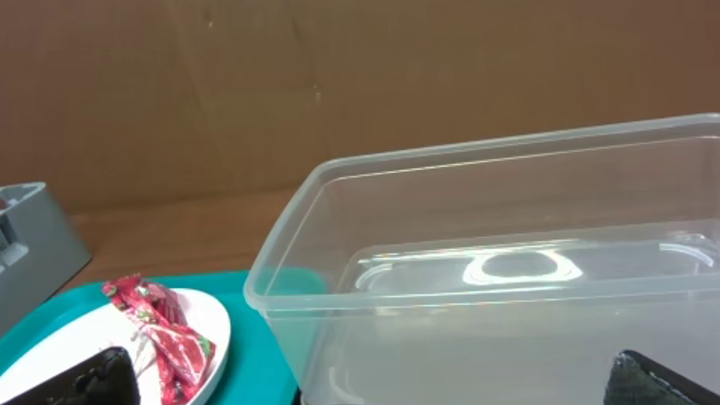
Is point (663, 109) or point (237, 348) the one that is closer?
point (237, 348)

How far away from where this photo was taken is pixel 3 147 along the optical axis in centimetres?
71.4

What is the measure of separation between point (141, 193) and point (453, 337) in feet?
1.957

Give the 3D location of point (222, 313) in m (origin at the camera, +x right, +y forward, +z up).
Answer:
(-0.112, 0.402, -0.090)

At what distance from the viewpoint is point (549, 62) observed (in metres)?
0.553

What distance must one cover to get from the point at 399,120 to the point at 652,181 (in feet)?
1.010

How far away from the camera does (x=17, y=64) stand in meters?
0.647

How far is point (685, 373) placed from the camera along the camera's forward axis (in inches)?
9.83

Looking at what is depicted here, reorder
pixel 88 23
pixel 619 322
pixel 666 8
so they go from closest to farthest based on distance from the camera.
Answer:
pixel 619 322
pixel 666 8
pixel 88 23

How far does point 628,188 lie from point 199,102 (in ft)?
1.654

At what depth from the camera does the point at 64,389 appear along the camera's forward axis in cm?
7.6

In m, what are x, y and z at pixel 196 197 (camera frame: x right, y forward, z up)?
(-0.234, 0.707, 0.007)

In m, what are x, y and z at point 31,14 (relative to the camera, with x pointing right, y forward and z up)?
(-0.410, 0.611, 0.235)

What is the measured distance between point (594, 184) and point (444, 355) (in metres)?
0.206

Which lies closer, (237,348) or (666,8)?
(237,348)

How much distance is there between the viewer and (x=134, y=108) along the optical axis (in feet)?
2.143

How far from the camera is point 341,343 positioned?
274mm

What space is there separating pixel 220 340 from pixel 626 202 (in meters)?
0.336

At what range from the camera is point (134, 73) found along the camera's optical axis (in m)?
0.629

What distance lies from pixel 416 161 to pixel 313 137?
0.261m

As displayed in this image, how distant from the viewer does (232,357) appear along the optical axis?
38.9cm

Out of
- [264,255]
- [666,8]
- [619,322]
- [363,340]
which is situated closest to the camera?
[619,322]

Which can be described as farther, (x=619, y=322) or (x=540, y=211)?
(x=540, y=211)
